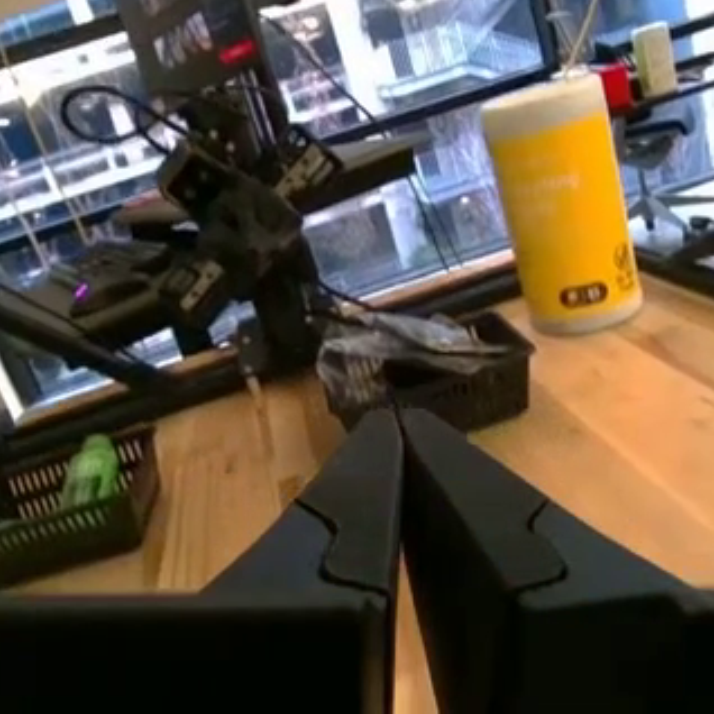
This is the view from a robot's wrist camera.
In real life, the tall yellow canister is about 22 centimeters long.
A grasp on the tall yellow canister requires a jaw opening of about 10 centimeters.
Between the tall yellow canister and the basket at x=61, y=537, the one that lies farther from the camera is the tall yellow canister.
